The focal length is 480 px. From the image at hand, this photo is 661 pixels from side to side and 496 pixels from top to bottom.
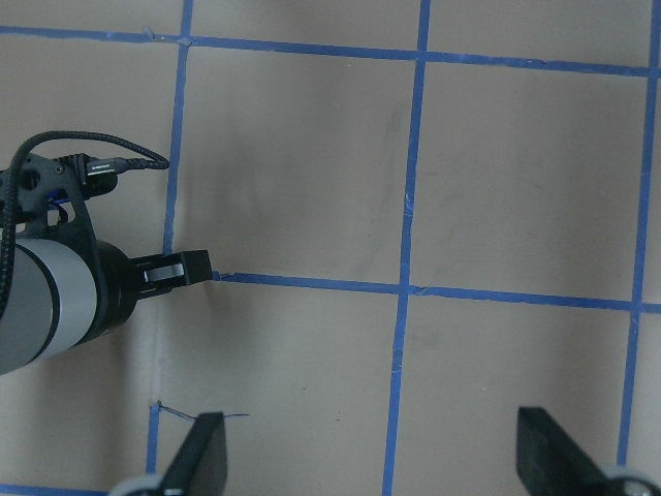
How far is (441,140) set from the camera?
491mm

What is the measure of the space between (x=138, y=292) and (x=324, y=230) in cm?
19.3

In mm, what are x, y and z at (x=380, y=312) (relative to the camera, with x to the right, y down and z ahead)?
(49, 66, 493)

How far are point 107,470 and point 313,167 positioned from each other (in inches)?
14.98

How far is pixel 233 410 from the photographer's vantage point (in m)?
0.497

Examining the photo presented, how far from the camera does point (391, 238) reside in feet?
1.615

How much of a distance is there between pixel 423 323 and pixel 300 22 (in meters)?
0.334

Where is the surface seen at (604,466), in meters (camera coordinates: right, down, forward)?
(0.281, 0.225, 0.493)

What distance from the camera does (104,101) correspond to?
0.494 metres

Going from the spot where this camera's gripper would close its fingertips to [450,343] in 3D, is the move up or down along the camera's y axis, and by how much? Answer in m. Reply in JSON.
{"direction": "down", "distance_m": 0.040}

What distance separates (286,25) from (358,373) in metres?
0.364

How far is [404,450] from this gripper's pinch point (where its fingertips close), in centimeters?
37.2

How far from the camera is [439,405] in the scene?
0.494m

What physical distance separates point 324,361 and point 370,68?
30.3 cm

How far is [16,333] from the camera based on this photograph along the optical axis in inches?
10.02

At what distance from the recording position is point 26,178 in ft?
1.046

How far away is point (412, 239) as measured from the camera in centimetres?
49.2

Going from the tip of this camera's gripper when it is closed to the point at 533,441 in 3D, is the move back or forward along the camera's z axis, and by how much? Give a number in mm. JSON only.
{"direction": "back", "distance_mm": 27}

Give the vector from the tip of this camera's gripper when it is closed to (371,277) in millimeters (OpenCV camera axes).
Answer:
(28, -27, 333)

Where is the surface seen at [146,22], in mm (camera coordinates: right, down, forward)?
(-192, -232, 493)

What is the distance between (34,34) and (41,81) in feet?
0.161

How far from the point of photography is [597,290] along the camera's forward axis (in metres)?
0.491
